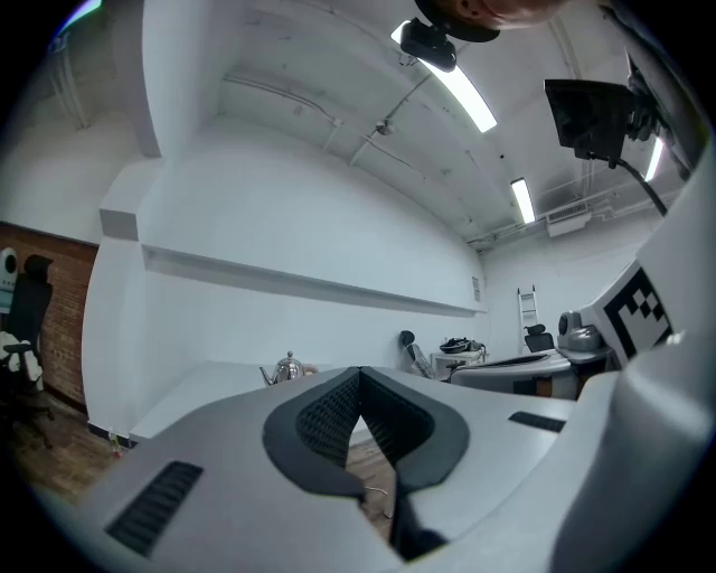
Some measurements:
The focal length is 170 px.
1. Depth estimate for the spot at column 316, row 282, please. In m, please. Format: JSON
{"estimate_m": 1.49}
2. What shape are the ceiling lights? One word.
Rectangular
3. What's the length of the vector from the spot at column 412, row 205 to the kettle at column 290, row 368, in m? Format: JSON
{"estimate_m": 2.68}
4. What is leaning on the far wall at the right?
It is a white ladder.
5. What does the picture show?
A fisheye view past a gripper with dark, textured fingers shows a white-walled room with a shiny metal kettle, office chairs, a ladder and bright ceiling lights.
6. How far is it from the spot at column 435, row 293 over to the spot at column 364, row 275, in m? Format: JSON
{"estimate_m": 1.27}
